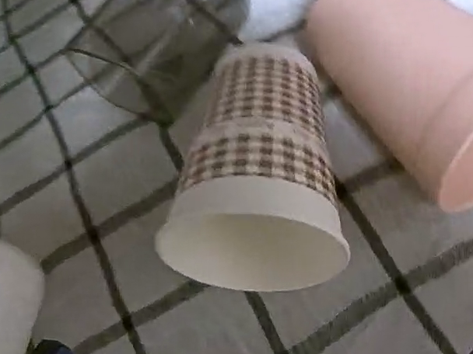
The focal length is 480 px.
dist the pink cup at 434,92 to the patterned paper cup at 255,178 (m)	0.070
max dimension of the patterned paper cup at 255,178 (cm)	10.4
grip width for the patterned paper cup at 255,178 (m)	0.058
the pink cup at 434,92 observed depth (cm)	16.0
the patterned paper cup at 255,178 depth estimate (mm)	160
